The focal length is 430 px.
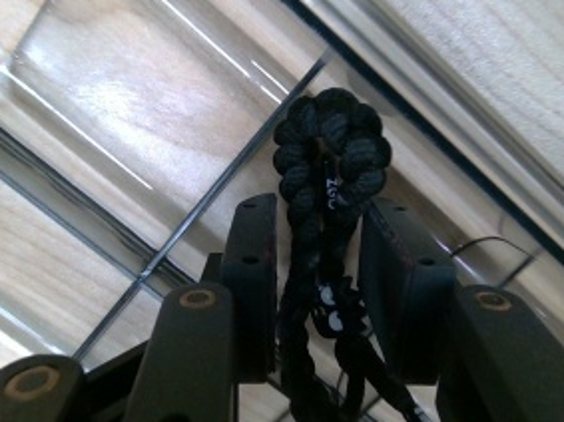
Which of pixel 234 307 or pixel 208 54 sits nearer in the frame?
pixel 234 307

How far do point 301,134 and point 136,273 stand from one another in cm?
6.5

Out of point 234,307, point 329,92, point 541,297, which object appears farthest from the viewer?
point 541,297

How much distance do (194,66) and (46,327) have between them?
0.087 meters

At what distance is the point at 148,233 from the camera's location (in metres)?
0.118

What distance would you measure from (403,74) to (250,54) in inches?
1.48

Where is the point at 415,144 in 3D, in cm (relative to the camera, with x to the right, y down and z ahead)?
(3.4, -1.7, 10.9)

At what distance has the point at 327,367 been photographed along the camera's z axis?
0.117 metres

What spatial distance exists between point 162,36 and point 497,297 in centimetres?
9.2

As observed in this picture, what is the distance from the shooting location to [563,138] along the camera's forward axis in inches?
4.28

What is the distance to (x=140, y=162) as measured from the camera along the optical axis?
0.113 metres

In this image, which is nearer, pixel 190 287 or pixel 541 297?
pixel 190 287

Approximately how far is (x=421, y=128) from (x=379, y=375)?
0.197 feet

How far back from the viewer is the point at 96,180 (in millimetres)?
115

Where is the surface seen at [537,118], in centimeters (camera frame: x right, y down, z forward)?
(6.4, -2.3, 10.8)

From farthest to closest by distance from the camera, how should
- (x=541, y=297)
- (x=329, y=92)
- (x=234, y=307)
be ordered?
(x=541, y=297) > (x=329, y=92) > (x=234, y=307)

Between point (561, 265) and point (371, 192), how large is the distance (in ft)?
0.222

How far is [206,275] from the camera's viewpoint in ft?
0.286

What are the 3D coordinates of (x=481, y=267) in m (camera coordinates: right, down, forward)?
(0.054, 0.015, 0.117)

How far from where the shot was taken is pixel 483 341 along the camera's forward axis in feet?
0.196

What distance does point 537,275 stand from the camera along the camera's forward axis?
116 mm

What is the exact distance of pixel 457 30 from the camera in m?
0.103

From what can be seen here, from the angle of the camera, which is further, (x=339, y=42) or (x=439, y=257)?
(x=339, y=42)
